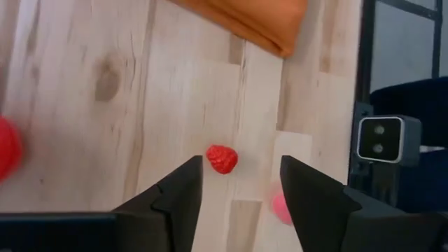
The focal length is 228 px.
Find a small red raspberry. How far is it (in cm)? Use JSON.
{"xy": [222, 159], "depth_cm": 19.1}
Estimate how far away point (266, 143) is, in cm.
22.1
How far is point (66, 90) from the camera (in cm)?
17.2
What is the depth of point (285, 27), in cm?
21.3
